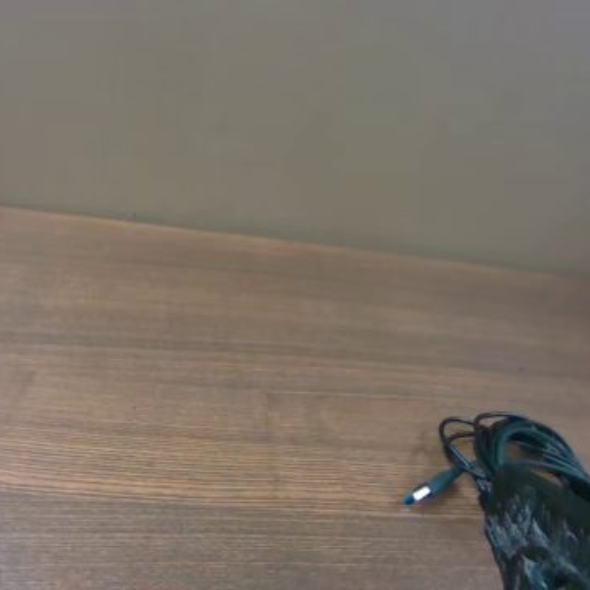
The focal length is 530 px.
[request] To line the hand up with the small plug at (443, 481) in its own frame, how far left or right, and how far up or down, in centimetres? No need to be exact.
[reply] Move the gripper 12 centimetres right and 17 centimetres down.
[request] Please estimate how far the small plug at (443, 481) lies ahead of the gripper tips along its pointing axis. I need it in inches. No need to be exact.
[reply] Looks like 7 inches.
